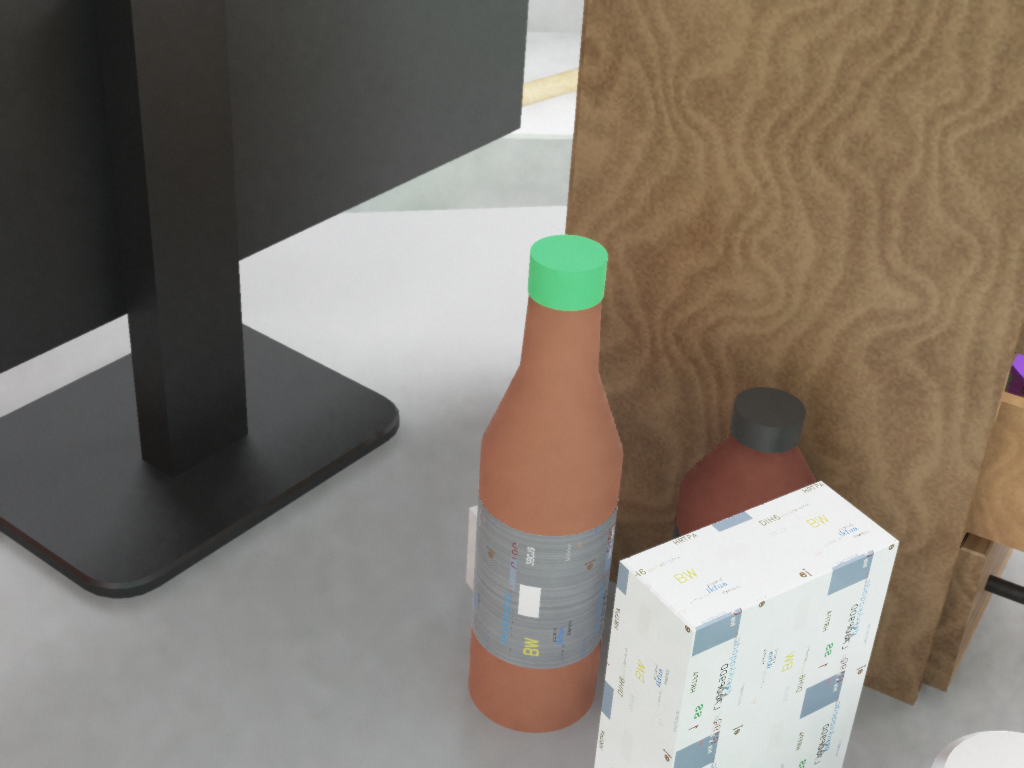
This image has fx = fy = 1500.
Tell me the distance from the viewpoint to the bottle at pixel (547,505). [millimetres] Approximately 607 millimeters.
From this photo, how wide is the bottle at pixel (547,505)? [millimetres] Around 59 millimeters, I'd say.
